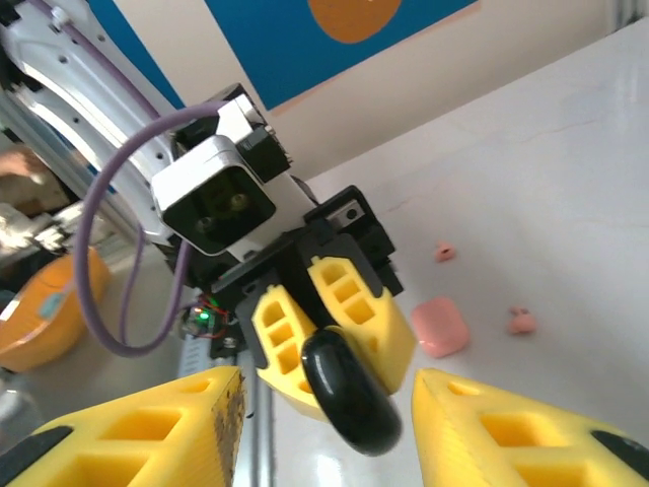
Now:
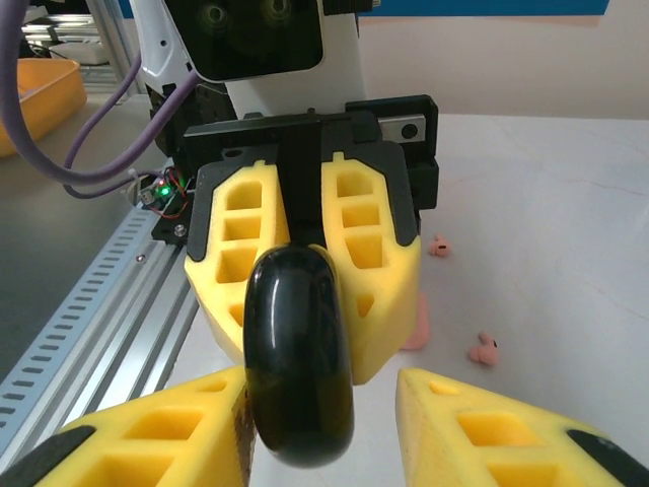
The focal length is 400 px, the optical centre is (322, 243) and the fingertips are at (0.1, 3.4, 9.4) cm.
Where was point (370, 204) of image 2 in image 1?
[348, 280]
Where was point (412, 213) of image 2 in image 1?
[374, 275]
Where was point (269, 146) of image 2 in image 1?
[270, 271]
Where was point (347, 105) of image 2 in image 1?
[305, 217]
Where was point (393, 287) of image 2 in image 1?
[385, 326]
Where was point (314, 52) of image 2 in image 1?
[269, 206]
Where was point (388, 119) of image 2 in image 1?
[334, 213]
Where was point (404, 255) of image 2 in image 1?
[382, 303]
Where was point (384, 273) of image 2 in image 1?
[376, 320]
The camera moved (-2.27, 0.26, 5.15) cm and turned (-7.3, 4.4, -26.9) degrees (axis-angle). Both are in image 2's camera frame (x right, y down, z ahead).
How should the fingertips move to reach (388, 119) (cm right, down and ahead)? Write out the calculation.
Match in image 1: (334, 213)
Lens distortion: small
Corrected for the turn = (334, 213) rotated by (7.3, -4.4, 26.9) degrees = (329, 165)
Disparity in x = 329 − 388 = -59 px
Pixels from centre = 329 − 322 = 7 px
Depth = (focal length × move right − pixels from centre × move ahead) ÷ disparity = (400 × (-2.27) − 7 × 5.15) ÷ (-59) = (-908 − 36.05) ÷ (-59) = -944.05 ÷ (-59) = 16.0 cm
Right of the camera = (x − centre x) × depth ÷ focal length = (388 − 322) × 16.0 ÷ 400 = 2.6 cm
Down from the camera = (y − centre y) × depth ÷ focal length = (119 − 243) × 16.0 ÷ 400 = -5.0 cm
Offset = (right, down, depth) − fingertips = (2.6, -5.0, 16.0) − (0.1, 3.4, 9.4) = (2.5, -8.4, 6.6) cm
Is that point where the fingertips would close? no
